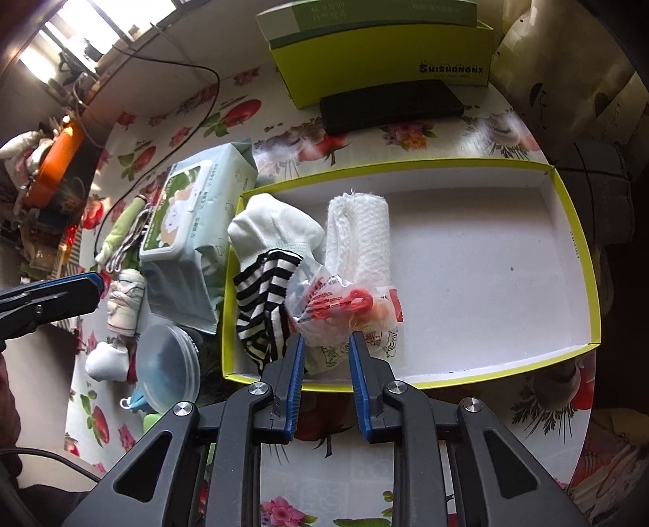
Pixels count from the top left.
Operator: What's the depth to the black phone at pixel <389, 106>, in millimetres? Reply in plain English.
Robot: Its depth is about 224mm.
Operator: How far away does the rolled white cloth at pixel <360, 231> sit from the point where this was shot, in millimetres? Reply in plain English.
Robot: I'd say 167mm.
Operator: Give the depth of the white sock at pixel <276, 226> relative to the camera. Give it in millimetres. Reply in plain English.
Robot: 168mm or so.
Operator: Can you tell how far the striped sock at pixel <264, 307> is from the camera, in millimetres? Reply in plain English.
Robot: About 148mm from the camera.
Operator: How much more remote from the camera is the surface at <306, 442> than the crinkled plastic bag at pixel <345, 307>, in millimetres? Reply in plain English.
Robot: That's about 36mm.
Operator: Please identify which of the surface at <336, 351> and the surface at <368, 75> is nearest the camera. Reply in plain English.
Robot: The surface at <336, 351>, I think.
